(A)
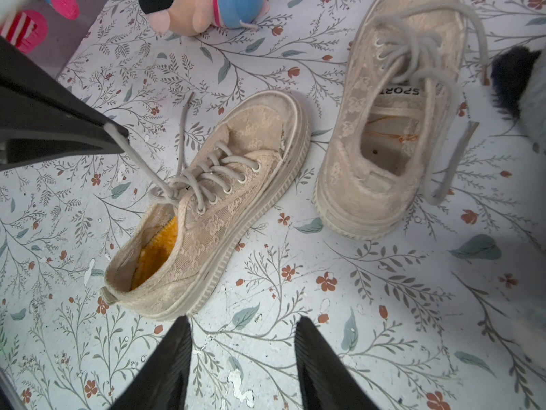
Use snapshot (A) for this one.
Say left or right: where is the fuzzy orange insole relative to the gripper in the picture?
left
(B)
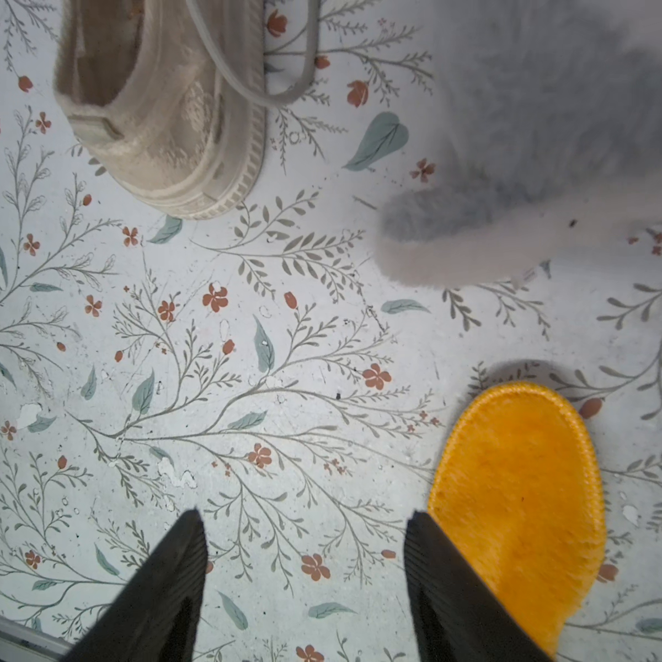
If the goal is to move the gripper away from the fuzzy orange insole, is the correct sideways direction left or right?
left
